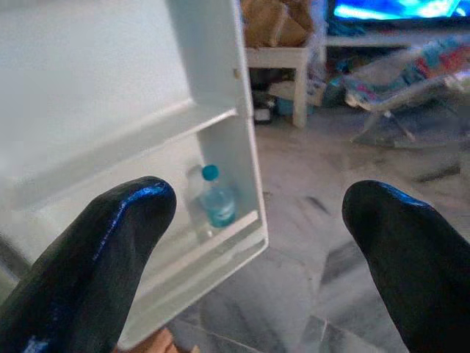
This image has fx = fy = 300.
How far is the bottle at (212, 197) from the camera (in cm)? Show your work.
True size ≈ 6.4 cm
Endpoints: (201, 203), (230, 189)
Size in pixels = sqrt((230 - 201)^2 + (203 - 189)^2) = 32 px
Distance from the camera = focal length * true size / size in pixels = 300 * 6.4 / 32 = 60.0 cm
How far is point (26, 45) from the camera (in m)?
0.33
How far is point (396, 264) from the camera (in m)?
0.08
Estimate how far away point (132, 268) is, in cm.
7.9
